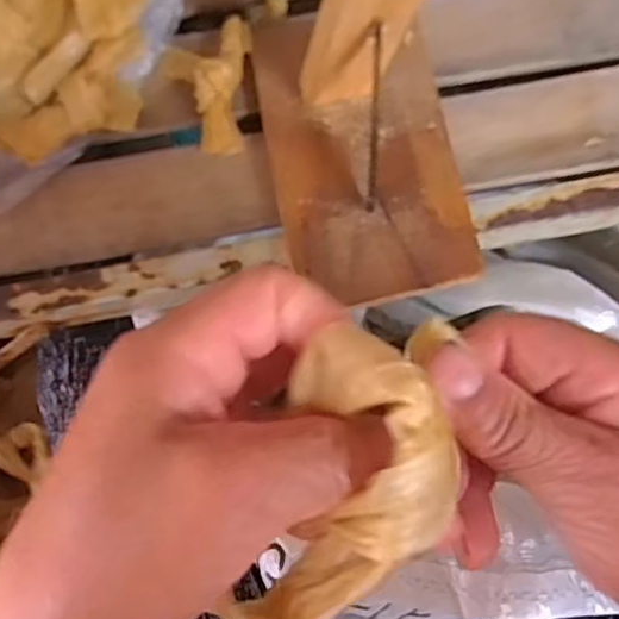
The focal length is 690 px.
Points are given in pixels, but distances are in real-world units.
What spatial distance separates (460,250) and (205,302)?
0.242m

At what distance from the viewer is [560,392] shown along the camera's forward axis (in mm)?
205

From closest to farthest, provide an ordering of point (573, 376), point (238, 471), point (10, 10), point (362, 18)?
point (238, 471)
point (573, 376)
point (362, 18)
point (10, 10)

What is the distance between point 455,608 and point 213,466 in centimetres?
25.4

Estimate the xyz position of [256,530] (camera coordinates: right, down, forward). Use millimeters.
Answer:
(-12, 49, 152)

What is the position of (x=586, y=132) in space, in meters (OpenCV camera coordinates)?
(0.156, -0.101, 0.425)

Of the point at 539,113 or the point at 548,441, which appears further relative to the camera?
the point at 539,113

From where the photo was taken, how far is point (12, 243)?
0.381 m

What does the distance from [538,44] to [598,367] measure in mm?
294

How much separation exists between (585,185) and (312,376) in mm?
295

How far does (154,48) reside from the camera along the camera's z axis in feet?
1.367

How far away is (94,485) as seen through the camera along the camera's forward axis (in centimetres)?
15.1

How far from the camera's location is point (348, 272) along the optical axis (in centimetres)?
38.0

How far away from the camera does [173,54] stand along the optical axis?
415 millimetres

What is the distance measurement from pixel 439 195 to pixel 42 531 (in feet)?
0.989

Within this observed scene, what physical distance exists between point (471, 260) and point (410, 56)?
127 mm

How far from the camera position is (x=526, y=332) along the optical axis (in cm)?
20.9

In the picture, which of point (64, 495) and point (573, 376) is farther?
point (573, 376)

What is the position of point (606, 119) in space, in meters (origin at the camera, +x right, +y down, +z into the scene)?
(0.168, -0.108, 0.427)

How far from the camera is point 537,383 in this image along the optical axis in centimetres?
20.7

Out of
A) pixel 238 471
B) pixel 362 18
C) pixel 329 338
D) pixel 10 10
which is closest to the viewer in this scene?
pixel 238 471

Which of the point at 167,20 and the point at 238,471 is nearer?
the point at 238,471

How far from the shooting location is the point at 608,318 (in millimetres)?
401
